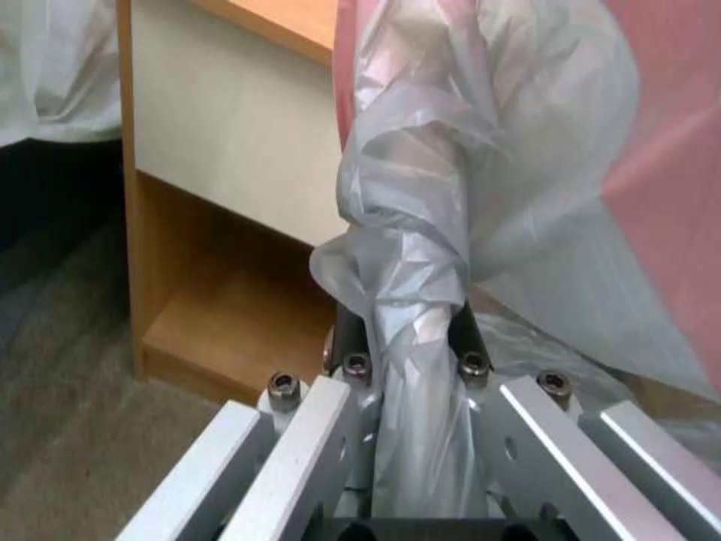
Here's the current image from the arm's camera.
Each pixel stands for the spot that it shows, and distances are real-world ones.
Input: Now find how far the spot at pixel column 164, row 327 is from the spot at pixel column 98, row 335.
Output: That's roughly 11.9 cm.
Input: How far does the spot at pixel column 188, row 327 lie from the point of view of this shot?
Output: Roughly 56.9 cm from the viewpoint.
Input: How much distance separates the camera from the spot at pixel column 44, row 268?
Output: I'd estimate 60.3 cm.
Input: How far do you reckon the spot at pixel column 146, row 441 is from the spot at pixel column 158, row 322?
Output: ~12.9 cm
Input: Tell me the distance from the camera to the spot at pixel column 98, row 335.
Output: Somewhere near 57.5 cm.
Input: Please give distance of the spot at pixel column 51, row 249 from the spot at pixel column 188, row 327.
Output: Around 27.9 cm, point to point.
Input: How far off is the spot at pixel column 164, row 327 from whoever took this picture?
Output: Maybe 55.3 cm.
